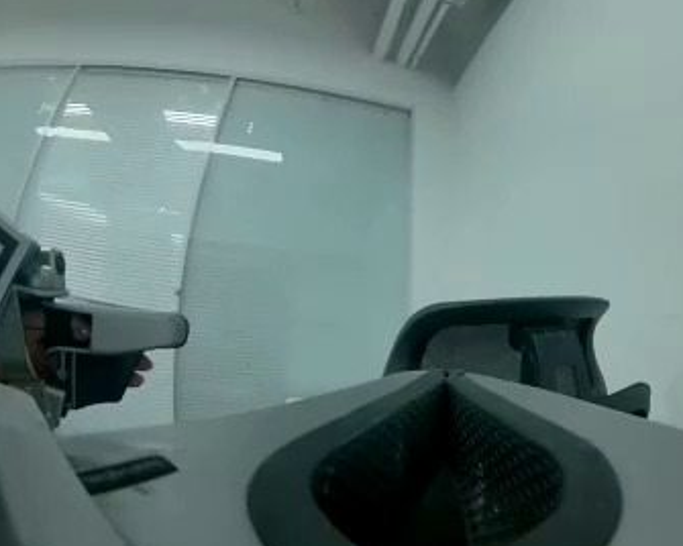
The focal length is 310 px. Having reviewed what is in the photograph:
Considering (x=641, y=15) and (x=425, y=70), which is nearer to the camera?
(x=641, y=15)

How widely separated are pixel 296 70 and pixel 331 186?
2.604 feet

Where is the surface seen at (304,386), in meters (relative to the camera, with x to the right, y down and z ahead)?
(-0.179, 0.512, 1.458)

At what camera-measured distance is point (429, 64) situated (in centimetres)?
176.2

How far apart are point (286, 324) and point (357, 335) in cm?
33.1

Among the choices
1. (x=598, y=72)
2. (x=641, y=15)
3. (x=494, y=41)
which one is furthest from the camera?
(x=494, y=41)

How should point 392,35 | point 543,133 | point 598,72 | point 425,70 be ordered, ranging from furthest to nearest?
1. point 425,70
2. point 392,35
3. point 543,133
4. point 598,72

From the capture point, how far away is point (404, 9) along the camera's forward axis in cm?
134.0

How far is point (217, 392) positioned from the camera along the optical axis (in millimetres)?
1427

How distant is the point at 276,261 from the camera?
1.524m

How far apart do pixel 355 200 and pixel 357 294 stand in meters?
0.482

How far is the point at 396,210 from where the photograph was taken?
1610mm

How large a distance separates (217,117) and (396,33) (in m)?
1.176

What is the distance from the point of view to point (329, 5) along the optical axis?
1.741 metres

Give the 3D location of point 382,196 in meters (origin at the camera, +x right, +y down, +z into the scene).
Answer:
(0.207, -0.406, 1.617)

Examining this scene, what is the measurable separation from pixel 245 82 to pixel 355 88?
652 mm

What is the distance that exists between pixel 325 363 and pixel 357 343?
0.578 ft

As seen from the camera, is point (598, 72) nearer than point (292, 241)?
Yes

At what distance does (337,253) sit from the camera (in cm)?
155.1

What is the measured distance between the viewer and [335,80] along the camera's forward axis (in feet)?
5.531

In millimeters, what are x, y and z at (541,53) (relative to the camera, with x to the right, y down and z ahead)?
(732, -859, 828)

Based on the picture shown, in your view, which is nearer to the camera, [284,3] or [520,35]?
[520,35]

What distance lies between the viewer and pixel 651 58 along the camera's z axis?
1.243ft
